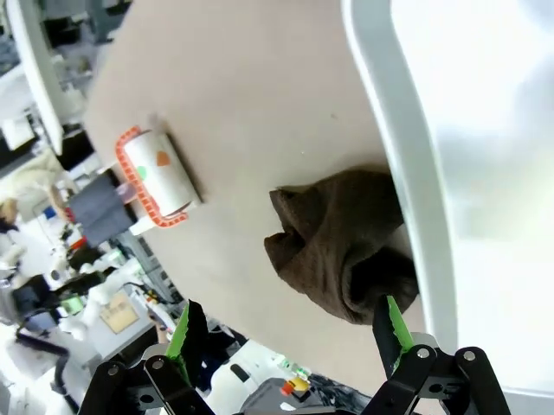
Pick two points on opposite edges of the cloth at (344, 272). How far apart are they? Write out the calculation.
True size ≈ 11.1 cm
Edges: (319, 180), (359, 325)
Size in the image = √((359 − 319)² + (325 − 180)²) = 150 px
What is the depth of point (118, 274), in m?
1.931
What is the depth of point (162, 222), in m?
0.398
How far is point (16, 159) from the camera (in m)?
4.010
